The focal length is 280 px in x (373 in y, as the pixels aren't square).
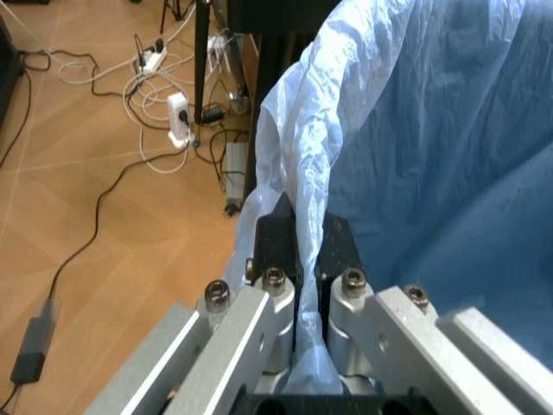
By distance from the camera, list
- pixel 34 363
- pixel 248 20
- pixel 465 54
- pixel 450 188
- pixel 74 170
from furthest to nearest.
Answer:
1. pixel 74 170
2. pixel 34 363
3. pixel 248 20
4. pixel 450 188
5. pixel 465 54

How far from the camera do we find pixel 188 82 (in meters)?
1.512

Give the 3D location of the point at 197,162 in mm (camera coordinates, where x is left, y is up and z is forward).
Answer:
(336, 149, 1205)

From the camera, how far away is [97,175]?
1.100 m

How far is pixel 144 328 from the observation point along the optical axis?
0.826 meters

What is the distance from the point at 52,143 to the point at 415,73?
142.8 cm

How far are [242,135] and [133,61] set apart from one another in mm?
754

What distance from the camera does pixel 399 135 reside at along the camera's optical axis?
179mm

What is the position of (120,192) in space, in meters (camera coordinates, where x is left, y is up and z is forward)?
(0.597, 0.049, 1.072)

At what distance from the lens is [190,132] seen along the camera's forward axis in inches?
49.06

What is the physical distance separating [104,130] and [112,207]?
367mm

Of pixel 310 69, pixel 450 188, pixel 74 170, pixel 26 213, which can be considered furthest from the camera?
pixel 74 170

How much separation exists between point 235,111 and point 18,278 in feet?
3.204

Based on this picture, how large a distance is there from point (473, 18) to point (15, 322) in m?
1.107

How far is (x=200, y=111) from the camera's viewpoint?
1.154 meters

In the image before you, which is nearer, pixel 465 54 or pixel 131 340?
pixel 465 54

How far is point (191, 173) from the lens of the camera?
1.169 meters

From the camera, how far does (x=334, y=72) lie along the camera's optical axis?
115 millimetres

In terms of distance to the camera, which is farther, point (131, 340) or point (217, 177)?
point (217, 177)

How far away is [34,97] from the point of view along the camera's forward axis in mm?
1290

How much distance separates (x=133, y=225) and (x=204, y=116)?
53.6 centimetres

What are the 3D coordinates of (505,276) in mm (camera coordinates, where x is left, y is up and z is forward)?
(-158, -34, 191)

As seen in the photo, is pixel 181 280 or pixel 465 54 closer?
pixel 465 54
